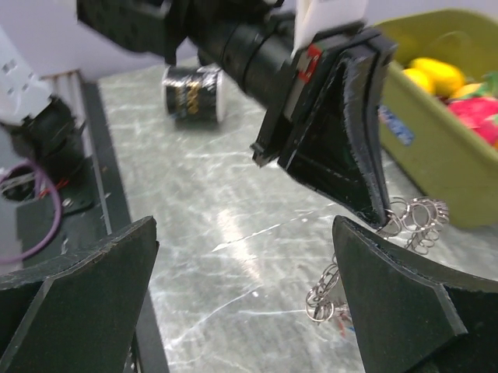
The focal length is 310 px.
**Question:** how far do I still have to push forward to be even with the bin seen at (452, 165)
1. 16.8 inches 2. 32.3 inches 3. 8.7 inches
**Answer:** 3

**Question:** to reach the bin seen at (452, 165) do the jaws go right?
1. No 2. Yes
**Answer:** 2

